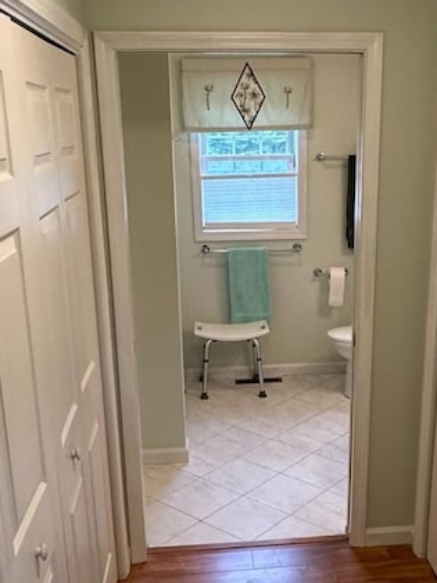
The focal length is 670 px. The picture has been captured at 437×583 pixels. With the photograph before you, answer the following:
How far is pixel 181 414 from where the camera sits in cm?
361

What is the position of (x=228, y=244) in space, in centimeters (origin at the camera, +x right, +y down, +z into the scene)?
(8, -31, 469)

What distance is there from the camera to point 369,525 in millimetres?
2788

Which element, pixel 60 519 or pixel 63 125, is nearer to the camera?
pixel 60 519

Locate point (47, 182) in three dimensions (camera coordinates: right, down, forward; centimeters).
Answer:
(-41, -26, 171)

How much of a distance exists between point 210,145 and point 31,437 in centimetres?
345

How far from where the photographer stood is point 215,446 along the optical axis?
382 cm

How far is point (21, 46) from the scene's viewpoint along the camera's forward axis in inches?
60.1

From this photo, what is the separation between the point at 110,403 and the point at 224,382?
2.39 metres

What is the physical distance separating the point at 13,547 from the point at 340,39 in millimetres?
1913

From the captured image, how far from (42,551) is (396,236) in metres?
1.70

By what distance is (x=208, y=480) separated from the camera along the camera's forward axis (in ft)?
11.2

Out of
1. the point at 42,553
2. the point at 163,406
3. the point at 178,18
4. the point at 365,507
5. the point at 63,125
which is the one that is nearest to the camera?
the point at 42,553

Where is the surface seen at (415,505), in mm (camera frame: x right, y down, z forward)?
(842, 918, 2748)

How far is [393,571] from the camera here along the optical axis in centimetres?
263

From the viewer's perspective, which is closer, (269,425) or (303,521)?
(303,521)

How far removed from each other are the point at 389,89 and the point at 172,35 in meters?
0.77

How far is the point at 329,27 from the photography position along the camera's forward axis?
236 cm

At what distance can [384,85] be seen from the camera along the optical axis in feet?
7.90

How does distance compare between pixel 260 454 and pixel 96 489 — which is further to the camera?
pixel 260 454

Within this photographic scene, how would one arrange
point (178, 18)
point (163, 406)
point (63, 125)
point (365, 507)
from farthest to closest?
point (163, 406) → point (365, 507) → point (178, 18) → point (63, 125)

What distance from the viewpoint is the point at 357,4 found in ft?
7.73

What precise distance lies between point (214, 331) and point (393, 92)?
245 centimetres
